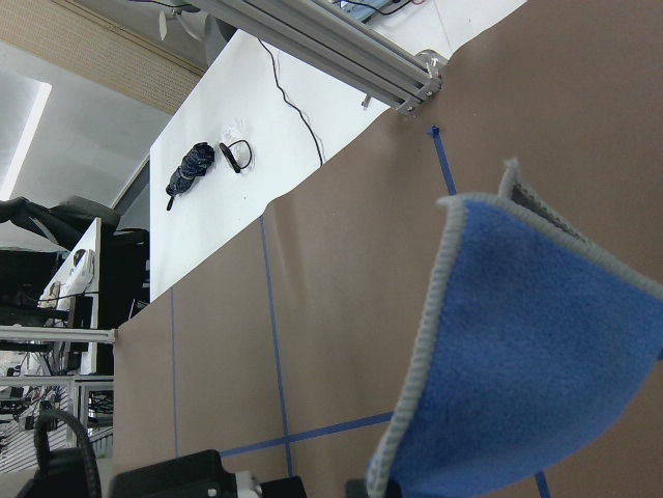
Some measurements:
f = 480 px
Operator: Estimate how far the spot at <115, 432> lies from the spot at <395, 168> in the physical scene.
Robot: 1.113 metres
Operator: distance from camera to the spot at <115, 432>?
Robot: 1.301 metres
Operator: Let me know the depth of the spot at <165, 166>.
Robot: 1.601 metres
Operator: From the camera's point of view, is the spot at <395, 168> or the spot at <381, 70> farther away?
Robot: The spot at <395, 168>
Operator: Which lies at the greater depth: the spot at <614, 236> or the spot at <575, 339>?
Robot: The spot at <614, 236>
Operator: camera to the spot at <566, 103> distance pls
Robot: 0.493 metres
